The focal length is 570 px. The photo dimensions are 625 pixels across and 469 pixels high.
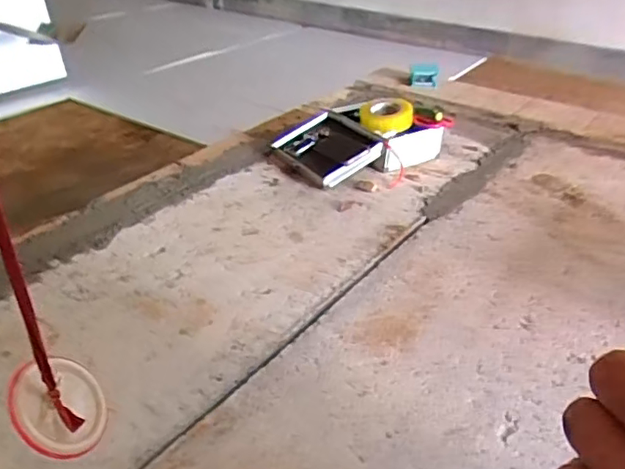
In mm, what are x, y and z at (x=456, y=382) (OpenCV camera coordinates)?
(211, 215, 836)

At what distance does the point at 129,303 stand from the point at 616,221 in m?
1.04

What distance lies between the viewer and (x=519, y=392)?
0.82m

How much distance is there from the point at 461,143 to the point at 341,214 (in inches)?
22.07

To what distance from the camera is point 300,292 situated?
1.01m

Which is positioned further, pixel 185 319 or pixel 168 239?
pixel 168 239

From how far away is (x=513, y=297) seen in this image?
3.314 ft

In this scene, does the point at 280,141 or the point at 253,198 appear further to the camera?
the point at 280,141

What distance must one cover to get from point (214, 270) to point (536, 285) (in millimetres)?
594

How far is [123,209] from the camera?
1.29 m

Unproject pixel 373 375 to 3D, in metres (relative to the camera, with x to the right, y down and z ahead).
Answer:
(0.089, 0.207, 0.840)

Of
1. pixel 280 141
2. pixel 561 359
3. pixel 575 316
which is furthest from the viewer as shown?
pixel 280 141

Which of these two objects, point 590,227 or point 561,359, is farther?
point 590,227

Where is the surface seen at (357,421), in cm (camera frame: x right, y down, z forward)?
(6.1, 25.1, 77.0)

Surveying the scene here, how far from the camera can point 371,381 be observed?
83.0cm

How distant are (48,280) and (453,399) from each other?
0.72 meters

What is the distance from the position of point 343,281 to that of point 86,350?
45.0cm

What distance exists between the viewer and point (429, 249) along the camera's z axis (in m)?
1.14

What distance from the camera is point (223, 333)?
92.8cm

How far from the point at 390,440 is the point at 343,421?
67 millimetres

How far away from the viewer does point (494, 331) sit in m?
0.94

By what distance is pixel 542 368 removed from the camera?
34.10 inches

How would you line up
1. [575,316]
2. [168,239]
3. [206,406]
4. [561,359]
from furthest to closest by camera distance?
[168,239] → [575,316] → [561,359] → [206,406]
